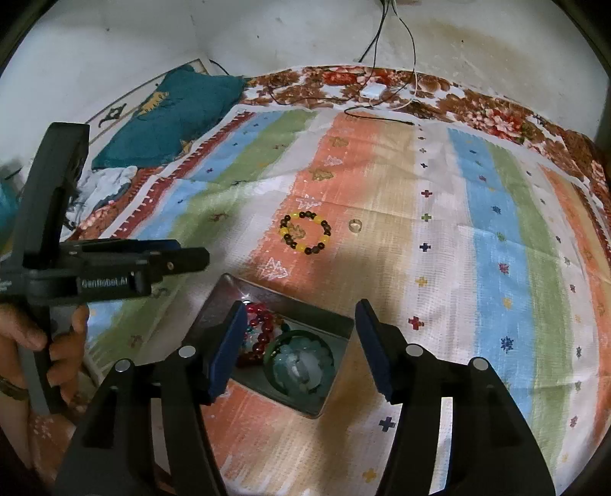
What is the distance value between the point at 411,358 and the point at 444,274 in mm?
239

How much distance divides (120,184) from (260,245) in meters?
0.537

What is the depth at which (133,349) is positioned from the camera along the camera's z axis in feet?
0.777

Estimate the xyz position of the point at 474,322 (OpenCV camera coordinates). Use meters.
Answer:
(0.204, 0.087, 0.219)

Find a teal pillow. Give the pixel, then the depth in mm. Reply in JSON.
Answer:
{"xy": [172, 118], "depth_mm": 575}

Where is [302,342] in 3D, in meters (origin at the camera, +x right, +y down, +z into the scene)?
(-0.002, 0.097, 0.236)

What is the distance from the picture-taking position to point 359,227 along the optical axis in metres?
0.333

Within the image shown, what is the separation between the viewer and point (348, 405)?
19.0 cm

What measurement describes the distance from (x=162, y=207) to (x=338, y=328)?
429mm

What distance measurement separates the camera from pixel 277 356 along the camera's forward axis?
0.232 m

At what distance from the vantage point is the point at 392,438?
0.520ft

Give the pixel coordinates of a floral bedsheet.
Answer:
(496,118)

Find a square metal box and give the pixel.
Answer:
(225,301)

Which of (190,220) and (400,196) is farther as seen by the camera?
(190,220)

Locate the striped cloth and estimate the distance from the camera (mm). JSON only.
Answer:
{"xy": [477, 267], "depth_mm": 261}

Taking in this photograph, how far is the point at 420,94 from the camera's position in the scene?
2.011 feet

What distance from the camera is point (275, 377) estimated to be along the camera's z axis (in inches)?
8.64

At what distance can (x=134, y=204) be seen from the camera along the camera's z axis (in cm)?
45.6

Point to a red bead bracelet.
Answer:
[264, 332]

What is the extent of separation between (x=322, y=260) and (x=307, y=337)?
0.108m

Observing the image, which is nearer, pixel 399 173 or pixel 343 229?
pixel 343 229

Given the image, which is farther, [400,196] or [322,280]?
[400,196]

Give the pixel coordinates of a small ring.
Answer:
[354, 225]
